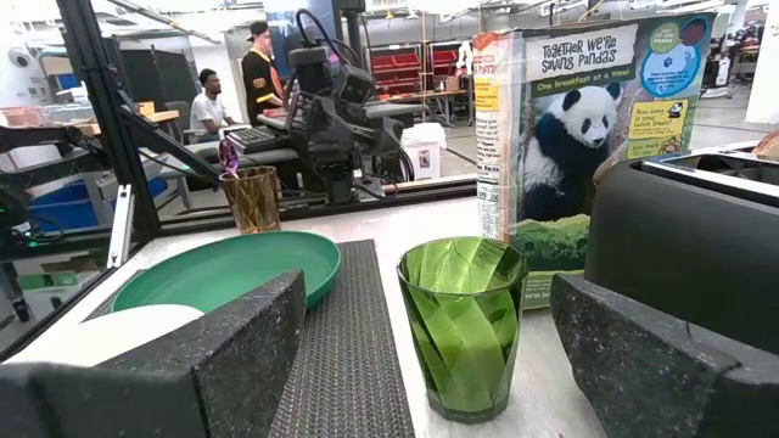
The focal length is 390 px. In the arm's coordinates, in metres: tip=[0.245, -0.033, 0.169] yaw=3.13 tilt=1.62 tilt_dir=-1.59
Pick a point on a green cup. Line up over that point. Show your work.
Green cup: pixel (460, 273)
Where the gripper would land: below the picture
Gap right in the picture ≈ 0.037 m
Gap up in the picture ≈ 0.202 m
Picture right, in the arm's axes = (cos(yaw), sin(yaw)) = (cos(3.13), sin(3.13)) = (-1.000, 0.012)
Picture up, in the arm's axes = (-sin(yaw), cos(yaw)) = (-0.012, -1.000)
Move = gap right × picture right + gap up × picture up = 0.037 × (-1.000, 0.012) + 0.202 × (-0.012, -1.000) = (-0.039, -0.202) m
New position = tip + move = (0.245, -0.033) + (-0.039, -0.202) = (0.206, -0.235) m
Distance to move = √((-0.039)² + (-0.202)²) = 0.206 m
Lined up before moving (within 0.02 m)? 0.206 ≥ 0.02, so no
